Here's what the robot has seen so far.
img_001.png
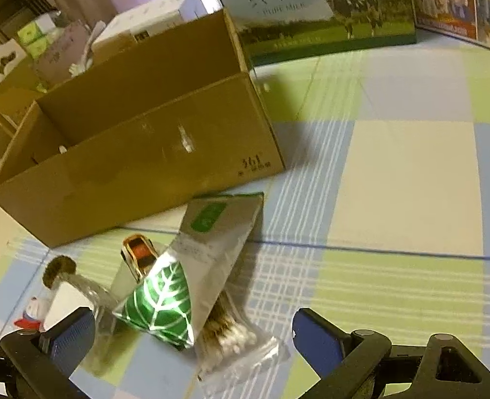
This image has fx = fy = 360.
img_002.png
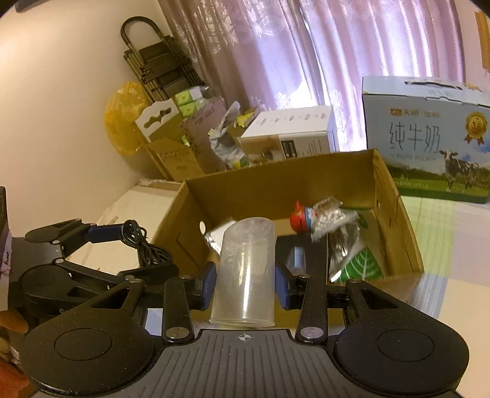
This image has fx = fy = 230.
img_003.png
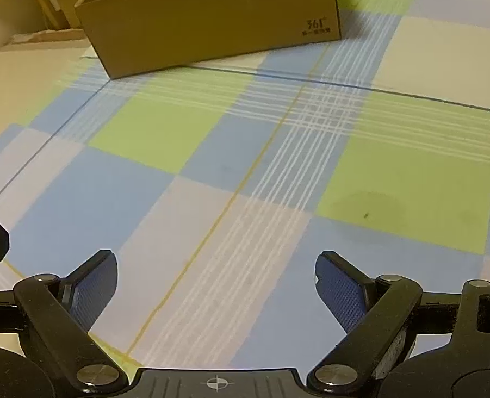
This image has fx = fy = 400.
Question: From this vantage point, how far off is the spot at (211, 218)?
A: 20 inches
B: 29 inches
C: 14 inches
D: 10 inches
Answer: C

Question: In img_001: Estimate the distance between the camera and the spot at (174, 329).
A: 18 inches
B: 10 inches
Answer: B

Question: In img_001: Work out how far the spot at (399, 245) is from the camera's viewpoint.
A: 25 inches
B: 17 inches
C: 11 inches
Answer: C

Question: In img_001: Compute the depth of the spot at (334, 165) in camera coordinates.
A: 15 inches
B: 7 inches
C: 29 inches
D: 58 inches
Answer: A

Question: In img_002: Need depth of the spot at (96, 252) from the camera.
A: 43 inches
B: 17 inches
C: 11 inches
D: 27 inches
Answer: A

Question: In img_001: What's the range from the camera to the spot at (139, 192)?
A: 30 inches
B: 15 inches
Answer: B

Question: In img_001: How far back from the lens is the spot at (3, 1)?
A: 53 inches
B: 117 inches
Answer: A

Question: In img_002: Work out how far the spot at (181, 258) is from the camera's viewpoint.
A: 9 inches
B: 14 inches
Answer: B

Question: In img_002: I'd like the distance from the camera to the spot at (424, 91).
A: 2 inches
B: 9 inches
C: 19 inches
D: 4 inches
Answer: B

